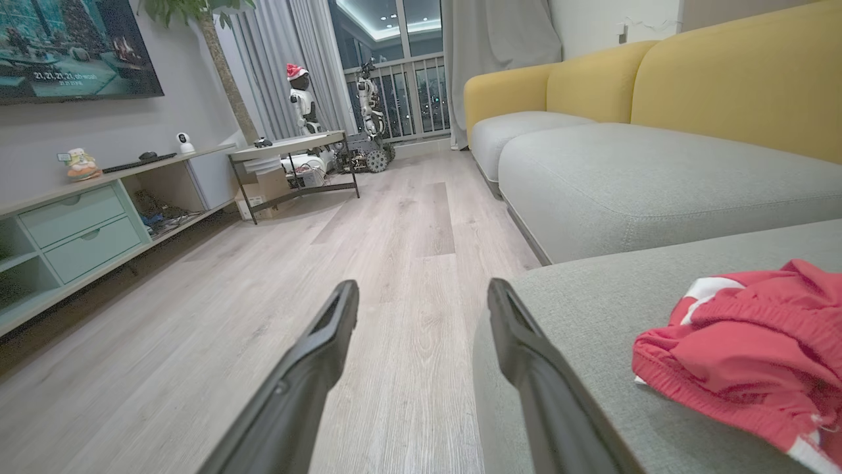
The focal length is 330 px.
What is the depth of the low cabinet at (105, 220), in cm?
134.5
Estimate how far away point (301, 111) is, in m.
3.063
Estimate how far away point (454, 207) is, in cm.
178.5
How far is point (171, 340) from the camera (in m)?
1.078
